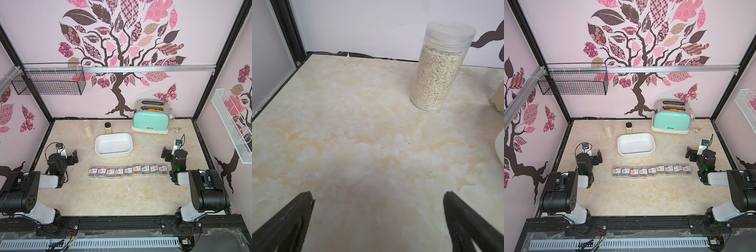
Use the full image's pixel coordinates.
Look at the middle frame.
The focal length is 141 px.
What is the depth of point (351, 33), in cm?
39.5
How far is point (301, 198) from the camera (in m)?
0.094
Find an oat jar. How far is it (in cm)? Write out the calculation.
Pixel: (437, 72)
Opposite edges: (419, 55), (457, 72)
Size in pixels = sqrt((457 - 419)**2 + (72 - 55)**2) = 42 px
Physical size ~ 6.1 cm
Distance = focal length * physical size / size in pixels = 141 * 6.1 / 42 = 20.5 cm
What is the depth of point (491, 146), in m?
0.214
